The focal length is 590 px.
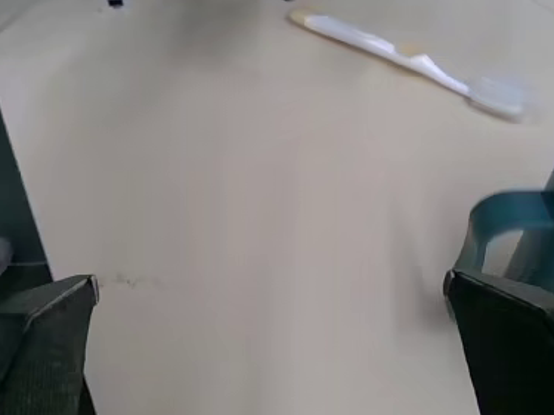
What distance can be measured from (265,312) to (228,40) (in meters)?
0.220

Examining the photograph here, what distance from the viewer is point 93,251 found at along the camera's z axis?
0.950 ft

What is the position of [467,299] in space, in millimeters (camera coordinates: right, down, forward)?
(32, 15, 98)

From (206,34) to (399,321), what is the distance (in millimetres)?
252

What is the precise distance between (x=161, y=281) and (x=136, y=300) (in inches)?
0.61

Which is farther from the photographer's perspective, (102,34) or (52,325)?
(102,34)

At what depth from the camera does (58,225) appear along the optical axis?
0.984 ft

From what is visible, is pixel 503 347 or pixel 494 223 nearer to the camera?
pixel 503 347

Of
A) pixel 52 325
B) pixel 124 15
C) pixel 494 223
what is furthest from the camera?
pixel 124 15

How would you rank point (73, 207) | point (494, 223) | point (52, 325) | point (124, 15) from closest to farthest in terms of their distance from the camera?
point (52, 325)
point (494, 223)
point (73, 207)
point (124, 15)

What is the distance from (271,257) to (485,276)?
197mm

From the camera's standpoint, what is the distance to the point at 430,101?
14.58 inches

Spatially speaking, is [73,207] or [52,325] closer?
[52,325]

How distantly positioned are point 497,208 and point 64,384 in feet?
0.574

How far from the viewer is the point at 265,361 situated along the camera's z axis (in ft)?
0.834

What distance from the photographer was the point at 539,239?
0.220 metres

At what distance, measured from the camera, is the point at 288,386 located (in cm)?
24.7

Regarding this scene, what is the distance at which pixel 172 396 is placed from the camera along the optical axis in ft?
0.795

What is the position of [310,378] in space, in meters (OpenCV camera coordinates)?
(0.014, 0.074, 0.249)

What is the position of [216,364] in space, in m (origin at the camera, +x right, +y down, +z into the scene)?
(-0.027, 0.069, 0.252)

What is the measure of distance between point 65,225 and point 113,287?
4.9 centimetres

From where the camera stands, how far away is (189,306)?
271 millimetres

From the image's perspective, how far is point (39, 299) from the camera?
0.081m
